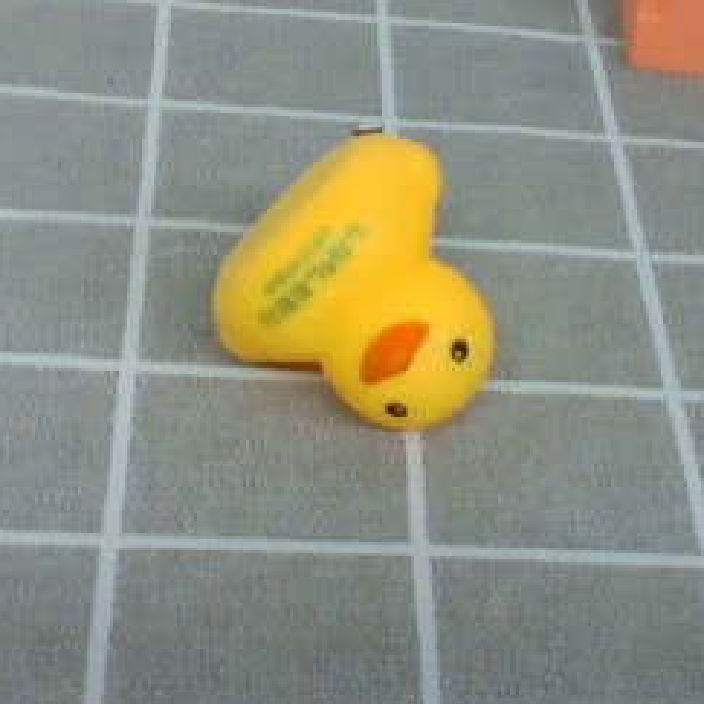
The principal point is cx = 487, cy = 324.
In m, what is the displacement from the camera's optical center to the duck? Use the axes x right, y down, z forward. Answer: (-0.021, -0.004, 0.274)
